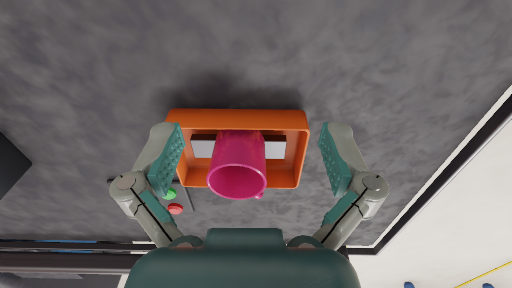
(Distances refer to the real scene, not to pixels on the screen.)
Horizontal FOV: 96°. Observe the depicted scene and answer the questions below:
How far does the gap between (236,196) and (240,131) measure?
0.10 meters

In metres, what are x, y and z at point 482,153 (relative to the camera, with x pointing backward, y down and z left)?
(-1.720, 0.070, -1.674)

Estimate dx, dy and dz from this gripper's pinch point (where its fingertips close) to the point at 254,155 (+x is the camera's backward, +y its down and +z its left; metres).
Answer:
(-0.204, 0.022, 0.000)

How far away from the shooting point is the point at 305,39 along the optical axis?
295mm

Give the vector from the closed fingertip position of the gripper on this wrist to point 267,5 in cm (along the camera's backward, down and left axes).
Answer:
(-14.9, -15.4, -1.6)

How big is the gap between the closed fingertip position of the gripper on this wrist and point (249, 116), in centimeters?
23.8

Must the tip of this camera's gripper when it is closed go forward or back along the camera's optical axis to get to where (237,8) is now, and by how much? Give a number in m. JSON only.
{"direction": "forward", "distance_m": 0.152}

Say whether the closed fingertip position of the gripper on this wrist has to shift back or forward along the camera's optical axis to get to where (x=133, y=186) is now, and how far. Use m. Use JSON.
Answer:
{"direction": "back", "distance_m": 0.034}

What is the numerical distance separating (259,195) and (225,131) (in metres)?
0.12

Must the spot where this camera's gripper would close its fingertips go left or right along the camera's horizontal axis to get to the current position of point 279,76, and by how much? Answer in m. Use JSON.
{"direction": "right", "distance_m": 0.036}

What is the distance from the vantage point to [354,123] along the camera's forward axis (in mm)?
390

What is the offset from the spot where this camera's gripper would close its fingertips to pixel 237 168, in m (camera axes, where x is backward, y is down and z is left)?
(-0.279, 0.048, 0.029)

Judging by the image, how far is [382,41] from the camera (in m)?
0.29

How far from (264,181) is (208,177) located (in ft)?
0.26

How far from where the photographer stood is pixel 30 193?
1.834ft

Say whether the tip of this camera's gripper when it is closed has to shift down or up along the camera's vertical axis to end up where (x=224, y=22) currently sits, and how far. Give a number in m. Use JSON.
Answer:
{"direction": "up", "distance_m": 0.142}

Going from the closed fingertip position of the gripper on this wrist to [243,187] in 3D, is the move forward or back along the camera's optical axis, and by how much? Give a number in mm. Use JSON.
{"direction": "forward", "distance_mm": 252}

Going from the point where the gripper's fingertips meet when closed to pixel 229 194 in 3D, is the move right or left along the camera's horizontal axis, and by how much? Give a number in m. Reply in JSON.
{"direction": "left", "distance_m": 0.039}

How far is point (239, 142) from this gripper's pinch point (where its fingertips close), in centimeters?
21.3

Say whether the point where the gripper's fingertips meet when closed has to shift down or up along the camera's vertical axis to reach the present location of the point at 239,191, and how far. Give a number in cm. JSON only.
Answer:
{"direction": "down", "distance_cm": 8.1}
